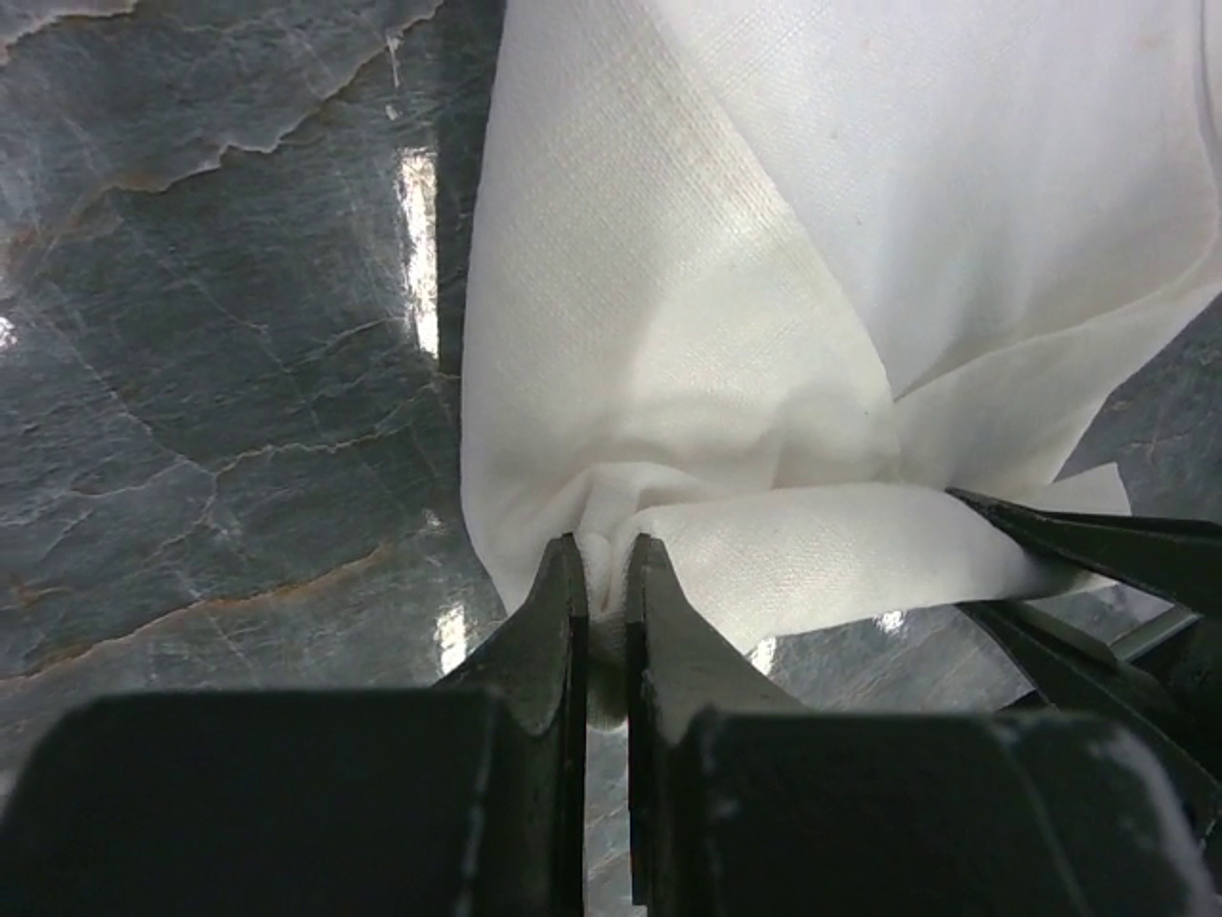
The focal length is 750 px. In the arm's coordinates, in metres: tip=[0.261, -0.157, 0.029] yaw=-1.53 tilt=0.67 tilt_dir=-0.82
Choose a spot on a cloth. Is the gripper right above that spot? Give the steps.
Cloth: at (825, 262)
Going straight down, the gripper lands at: (613, 555)
Error right in the image ~ 0.067 m
Error up in the image ~ 0.047 m
Image right, in the arm's axes = (cos(yaw), sin(yaw)) = (cos(-1.53), sin(-1.53)) = (0.041, -0.999)
Image up, in the arm's axes = (-sin(yaw), cos(yaw)) = (0.999, 0.041)
Move = error right * image right + error up * image up = 0.067 * (0.041, -0.999) + 0.047 * (0.999, 0.041) = (0.050, -0.065) m
Target = tip + move = (0.261, -0.157) + (0.050, -0.065) = (0.311, -0.222) m
Length of the move = sqrt(0.050**2 + (-0.065)**2) = 0.082 m
Lined up (within 0.02 m)? 0.082 >= 0.02, so no
